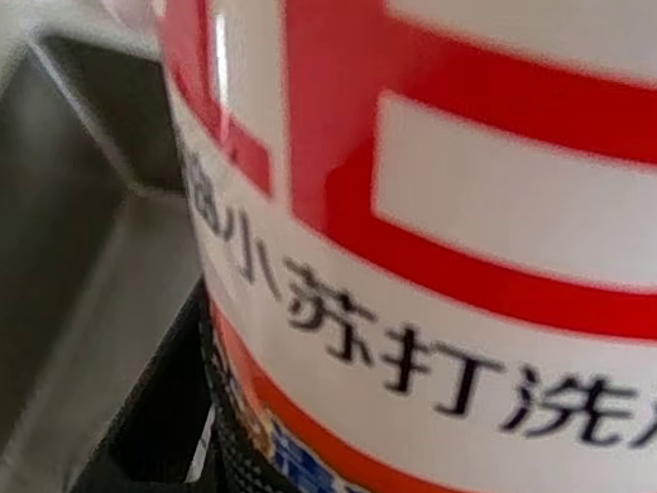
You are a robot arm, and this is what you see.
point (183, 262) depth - 74.6 cm
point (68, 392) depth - 70.9 cm
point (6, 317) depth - 63.2 cm
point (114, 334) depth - 72.8 cm
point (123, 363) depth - 71.5 cm
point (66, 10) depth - 58.8 cm
